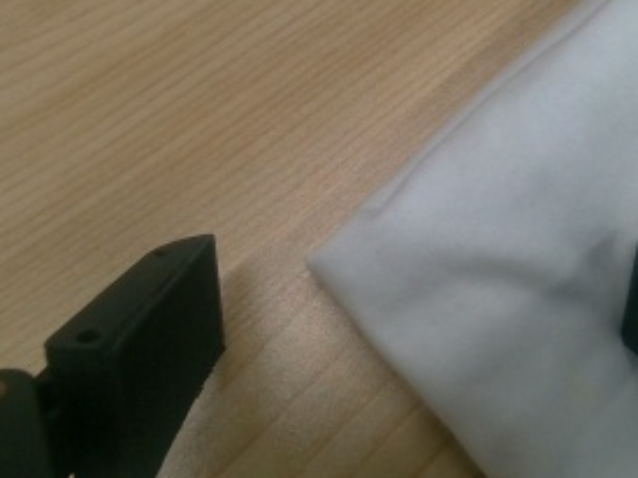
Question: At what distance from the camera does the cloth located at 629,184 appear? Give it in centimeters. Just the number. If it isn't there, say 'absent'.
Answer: 9.7

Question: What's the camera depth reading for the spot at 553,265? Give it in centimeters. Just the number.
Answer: 9.0

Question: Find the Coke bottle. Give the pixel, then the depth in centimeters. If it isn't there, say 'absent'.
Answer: absent

